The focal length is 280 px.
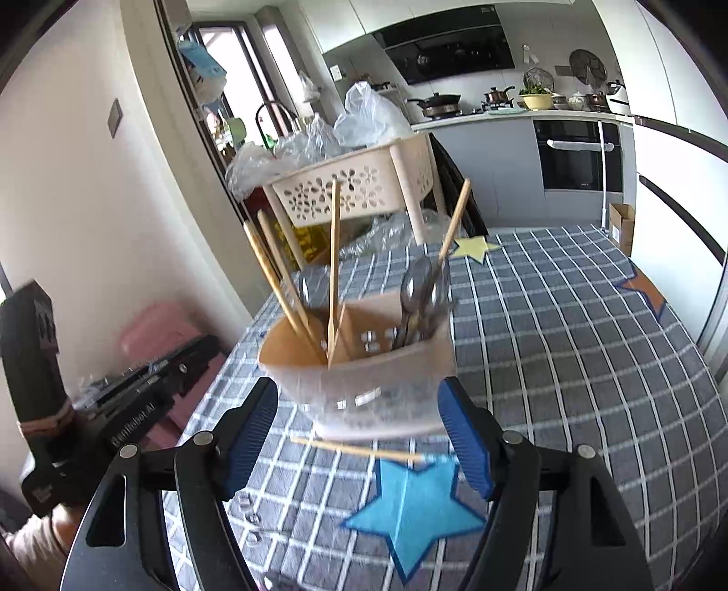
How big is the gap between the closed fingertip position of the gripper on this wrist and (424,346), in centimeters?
6.4

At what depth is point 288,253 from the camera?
0.884 m

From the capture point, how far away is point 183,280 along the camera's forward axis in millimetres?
876

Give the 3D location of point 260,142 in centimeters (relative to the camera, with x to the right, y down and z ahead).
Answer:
(-59.8, -104.9, 143.9)

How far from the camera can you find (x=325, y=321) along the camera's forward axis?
258 mm

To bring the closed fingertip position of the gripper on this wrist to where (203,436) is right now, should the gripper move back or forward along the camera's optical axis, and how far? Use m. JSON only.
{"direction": "back", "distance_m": 0.058}

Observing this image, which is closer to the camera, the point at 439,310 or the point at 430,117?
the point at 439,310

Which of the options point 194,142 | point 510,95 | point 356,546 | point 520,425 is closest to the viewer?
point 356,546

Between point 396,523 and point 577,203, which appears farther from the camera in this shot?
point 577,203

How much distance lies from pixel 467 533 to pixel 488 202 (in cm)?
181.8

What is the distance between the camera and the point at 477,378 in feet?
0.920

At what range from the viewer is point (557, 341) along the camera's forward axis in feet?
0.882

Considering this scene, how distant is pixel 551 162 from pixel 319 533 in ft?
6.195

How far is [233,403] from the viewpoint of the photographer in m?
0.378

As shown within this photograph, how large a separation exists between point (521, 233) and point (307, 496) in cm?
58.0

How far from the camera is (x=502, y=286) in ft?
1.260

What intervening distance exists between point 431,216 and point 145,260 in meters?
1.057

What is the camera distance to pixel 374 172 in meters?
0.508

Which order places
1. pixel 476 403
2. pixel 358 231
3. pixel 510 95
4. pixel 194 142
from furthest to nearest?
pixel 510 95 → pixel 358 231 → pixel 194 142 → pixel 476 403

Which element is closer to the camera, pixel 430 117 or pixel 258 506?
pixel 258 506

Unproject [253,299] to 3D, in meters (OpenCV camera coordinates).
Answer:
(-0.301, -0.032, 0.784)

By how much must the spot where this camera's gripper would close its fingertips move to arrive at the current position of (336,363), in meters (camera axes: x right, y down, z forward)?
(-0.017, 0.005, 0.090)

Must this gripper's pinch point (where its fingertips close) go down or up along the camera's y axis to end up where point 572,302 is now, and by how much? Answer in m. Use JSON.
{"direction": "up", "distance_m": 0.048}

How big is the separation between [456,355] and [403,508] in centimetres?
18.6

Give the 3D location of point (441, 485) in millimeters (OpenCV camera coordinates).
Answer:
(75, 154, 203)

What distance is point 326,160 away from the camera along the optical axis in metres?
0.519

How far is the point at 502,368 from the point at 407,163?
16.07 inches
